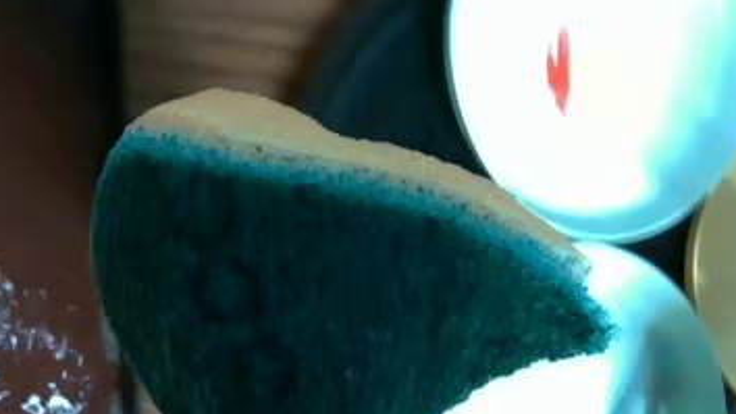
**Question:** What distance separates the spot at pixel (649, 15) from the camera (meters)? No need to be exact.
**Answer:** 0.36

**Question:** In terms of depth, which comes first from the camera: the spot at pixel (109, 1) or the spot at pixel (362, 383)?
**Answer:** spot at pixel (362, 383)

**Question:** How far away from the viewer does the green sponge near (310, 279) sit (meters)? No need to be exact.
**Answer:** 0.08

**Question:** Between the green sponge near (310, 279) and the spot at pixel (50, 40), how far is it (meters)? No need to be exact.
**Answer:** 0.23

**Question:** distance from camera to the spot at pixel (229, 402) (meters)? No need to be exact.
**Answer:** 0.08

